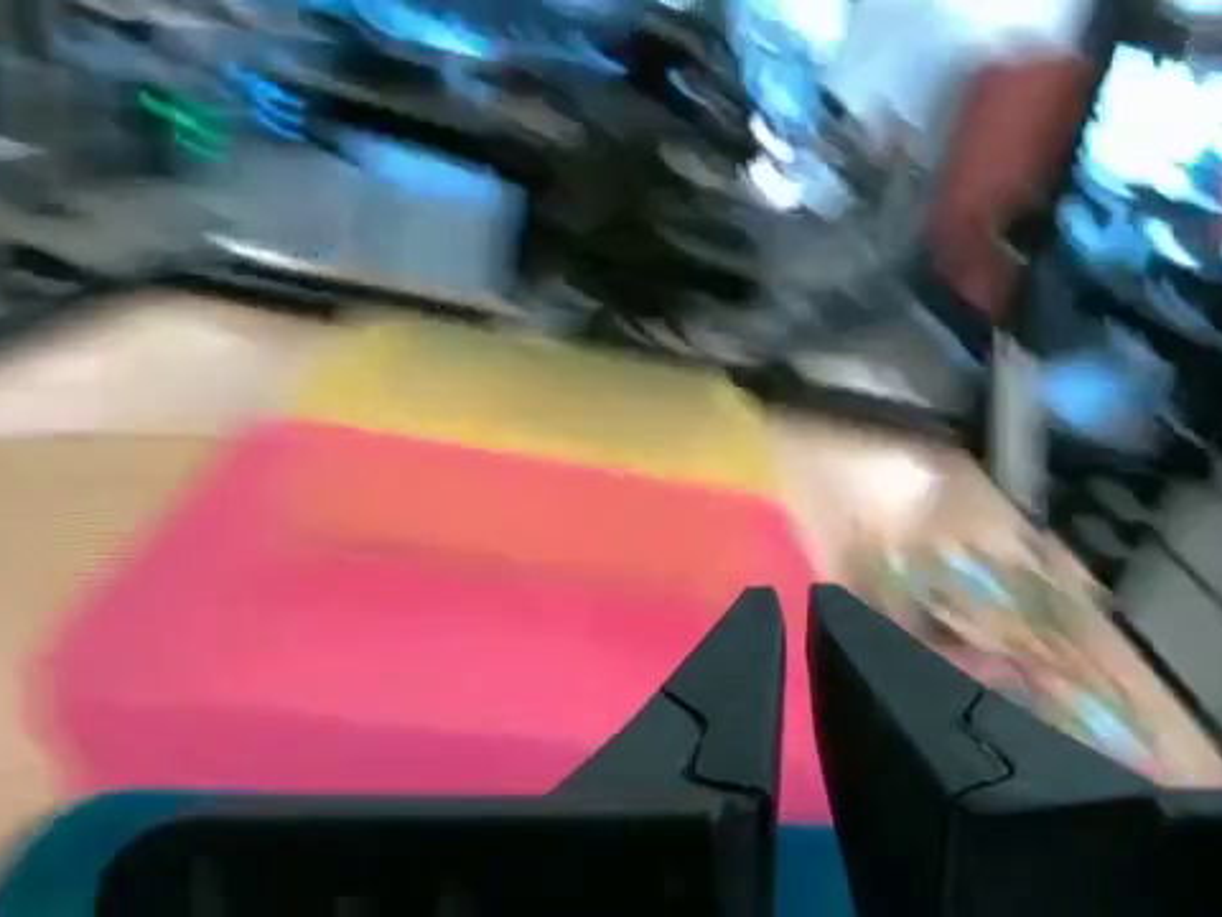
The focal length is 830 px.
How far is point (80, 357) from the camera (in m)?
0.533
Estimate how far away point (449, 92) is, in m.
1.176
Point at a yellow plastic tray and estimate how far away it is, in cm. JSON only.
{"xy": [431, 380], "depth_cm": 54.9}
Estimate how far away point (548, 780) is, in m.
0.226
